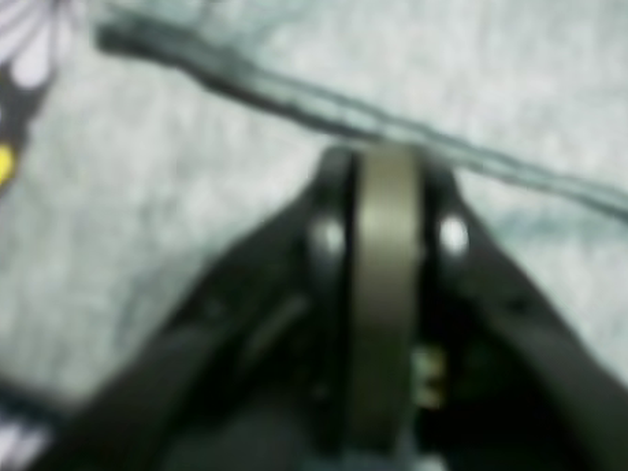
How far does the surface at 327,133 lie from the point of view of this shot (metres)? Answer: 0.12
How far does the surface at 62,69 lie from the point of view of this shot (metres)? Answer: 0.13
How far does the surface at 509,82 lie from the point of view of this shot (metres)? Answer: 0.13
